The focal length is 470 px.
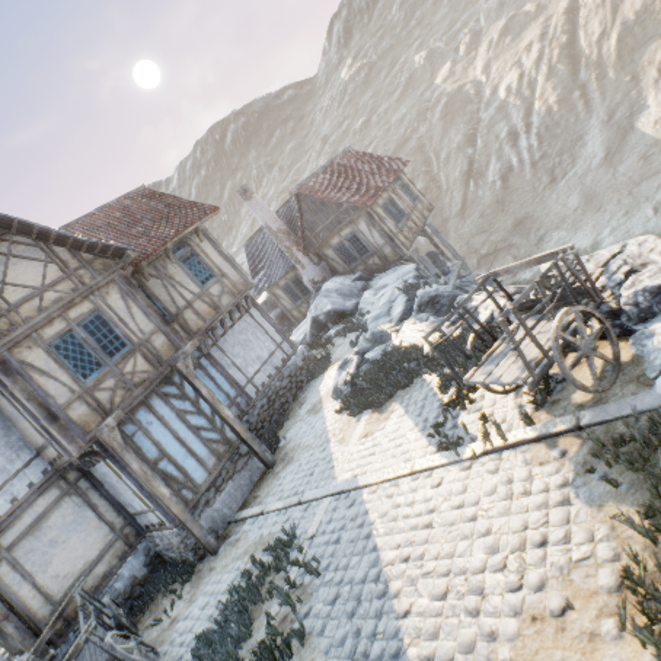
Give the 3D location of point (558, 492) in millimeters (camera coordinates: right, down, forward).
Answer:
(2681, 1890, 6204)

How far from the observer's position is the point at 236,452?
1336 centimetres

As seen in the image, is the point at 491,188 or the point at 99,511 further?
the point at 491,188

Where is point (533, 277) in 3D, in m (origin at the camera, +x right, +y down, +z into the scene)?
(13.99, -3.96, 34.14)

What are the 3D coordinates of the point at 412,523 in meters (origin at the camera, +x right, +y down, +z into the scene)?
(1.18, 2.84, 7.59)

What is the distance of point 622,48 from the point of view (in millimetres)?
38058

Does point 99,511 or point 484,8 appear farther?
point 484,8

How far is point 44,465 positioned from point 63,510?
125cm

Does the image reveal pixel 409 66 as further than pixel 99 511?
Yes

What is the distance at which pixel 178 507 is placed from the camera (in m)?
11.3

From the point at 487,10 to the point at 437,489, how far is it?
7486 centimetres

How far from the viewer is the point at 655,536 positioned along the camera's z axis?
5009mm

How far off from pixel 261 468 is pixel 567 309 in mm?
9577

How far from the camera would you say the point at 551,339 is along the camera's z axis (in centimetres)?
665

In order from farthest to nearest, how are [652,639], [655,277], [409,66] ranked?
[409,66] → [655,277] → [652,639]

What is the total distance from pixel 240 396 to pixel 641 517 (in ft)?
40.3

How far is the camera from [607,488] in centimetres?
580

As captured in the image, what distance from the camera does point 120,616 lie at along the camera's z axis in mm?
10383

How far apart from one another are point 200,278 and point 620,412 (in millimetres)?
12679

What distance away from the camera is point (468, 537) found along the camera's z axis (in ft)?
21.8

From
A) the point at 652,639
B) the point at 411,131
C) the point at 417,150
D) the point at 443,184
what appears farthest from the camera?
the point at 411,131

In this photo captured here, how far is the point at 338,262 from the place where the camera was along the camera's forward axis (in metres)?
24.4

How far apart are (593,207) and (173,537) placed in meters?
34.6
